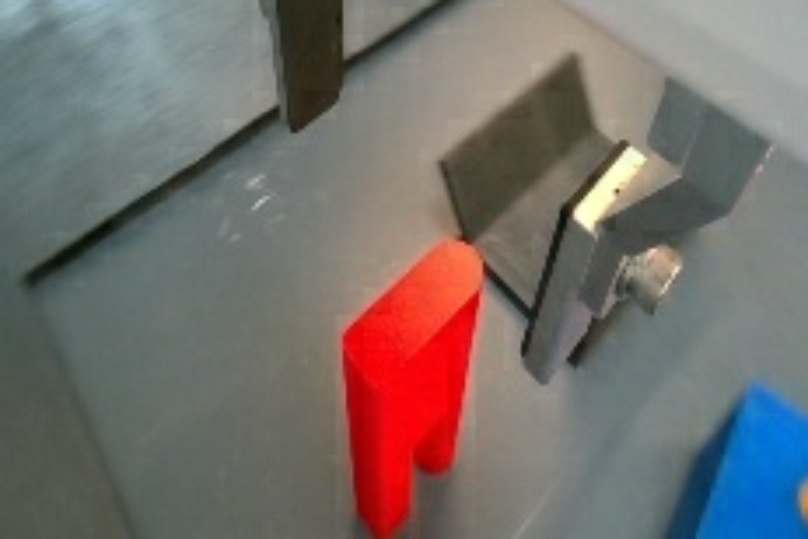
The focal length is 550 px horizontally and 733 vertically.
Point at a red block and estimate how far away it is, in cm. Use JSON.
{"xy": [407, 358], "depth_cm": 16.7}
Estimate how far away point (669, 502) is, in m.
0.251
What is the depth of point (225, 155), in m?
0.358
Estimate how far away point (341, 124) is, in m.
0.372
